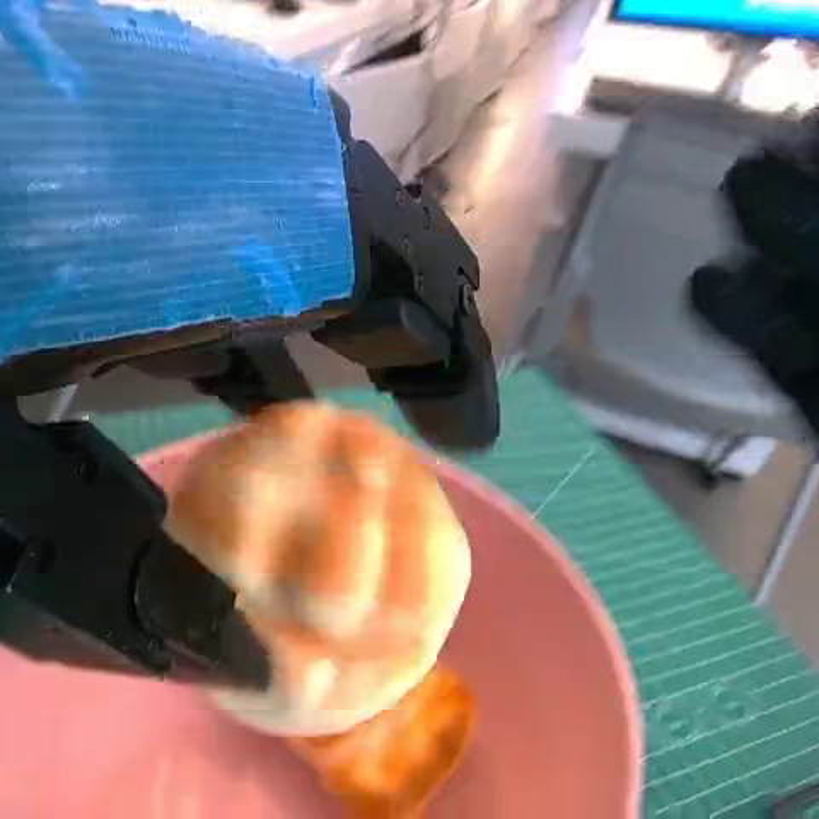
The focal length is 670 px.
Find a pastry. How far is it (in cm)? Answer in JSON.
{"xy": [398, 758], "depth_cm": 23.2}
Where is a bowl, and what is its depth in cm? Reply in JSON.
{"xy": [560, 667], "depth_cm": 23.9}
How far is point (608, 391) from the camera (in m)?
1.058
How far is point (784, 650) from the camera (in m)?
0.337
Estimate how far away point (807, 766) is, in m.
0.290
